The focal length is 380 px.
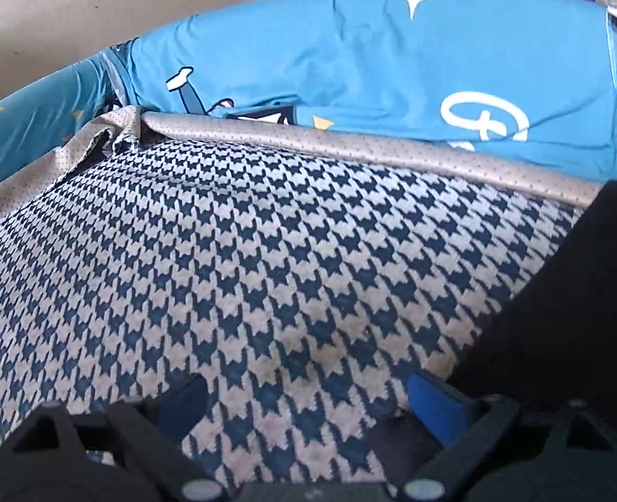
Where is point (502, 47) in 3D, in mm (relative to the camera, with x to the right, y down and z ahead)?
(164, -180, 259)

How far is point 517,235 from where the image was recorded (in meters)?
0.221

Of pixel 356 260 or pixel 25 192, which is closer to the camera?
pixel 356 260

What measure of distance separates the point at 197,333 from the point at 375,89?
0.277m

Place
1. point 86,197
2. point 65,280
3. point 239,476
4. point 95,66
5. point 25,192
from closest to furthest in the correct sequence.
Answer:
point 239,476 → point 65,280 → point 86,197 → point 25,192 → point 95,66

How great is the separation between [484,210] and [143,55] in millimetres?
570

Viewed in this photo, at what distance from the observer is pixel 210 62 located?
456 mm

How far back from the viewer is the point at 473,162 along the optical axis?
0.289 m

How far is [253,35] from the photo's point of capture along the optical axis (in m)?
0.402

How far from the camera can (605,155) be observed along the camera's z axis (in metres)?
0.230

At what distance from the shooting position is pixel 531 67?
0.249 meters

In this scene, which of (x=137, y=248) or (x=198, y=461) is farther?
(x=137, y=248)

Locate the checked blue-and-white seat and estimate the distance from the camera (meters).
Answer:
[204,256], 0.263 meters

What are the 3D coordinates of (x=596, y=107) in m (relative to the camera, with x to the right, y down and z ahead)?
(0.232, -0.124, 0.223)

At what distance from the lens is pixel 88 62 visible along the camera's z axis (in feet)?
1.683

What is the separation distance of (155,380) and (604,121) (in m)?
0.371

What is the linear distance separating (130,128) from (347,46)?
323 mm

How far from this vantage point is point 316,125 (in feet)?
1.226
